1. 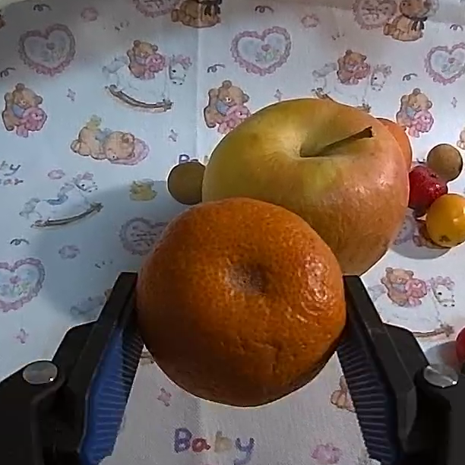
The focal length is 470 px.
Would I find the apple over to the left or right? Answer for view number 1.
right
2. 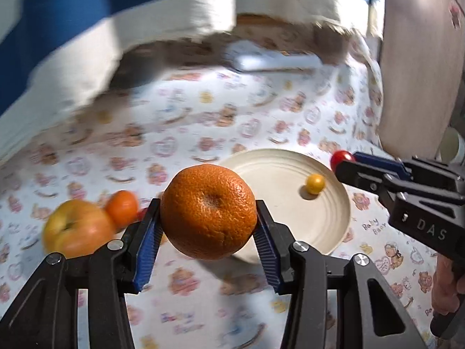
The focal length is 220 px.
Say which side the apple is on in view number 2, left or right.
left
